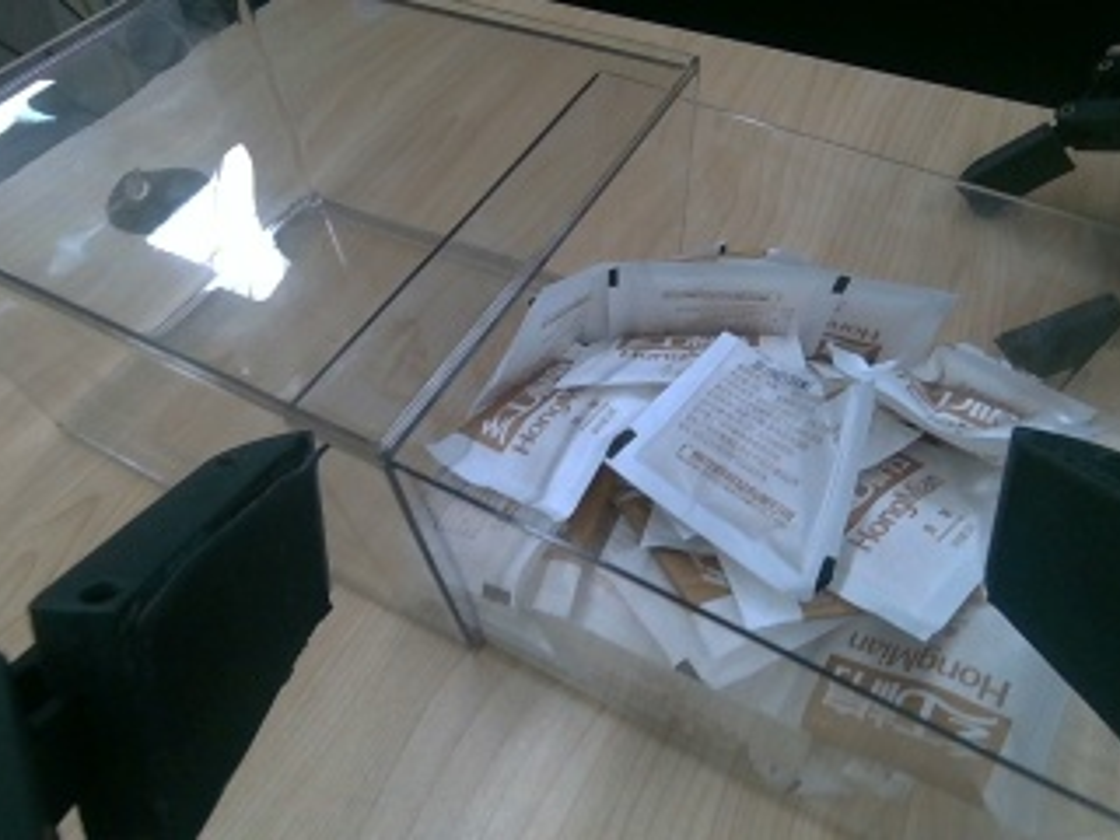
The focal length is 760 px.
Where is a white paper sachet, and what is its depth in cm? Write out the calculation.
Location: (740, 446)
Opposite edges: (706, 536), (799, 376)
Apparent size = √((799 − 706)² + (536 − 376)²) = 185 px
Real size ≈ 4.6 cm
Distance = focal length × real size / apparent size = 760 × 4.6 / 185 = 18.9 cm
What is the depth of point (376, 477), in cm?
15.1
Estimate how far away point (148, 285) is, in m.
0.308
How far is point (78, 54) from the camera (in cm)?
23.6
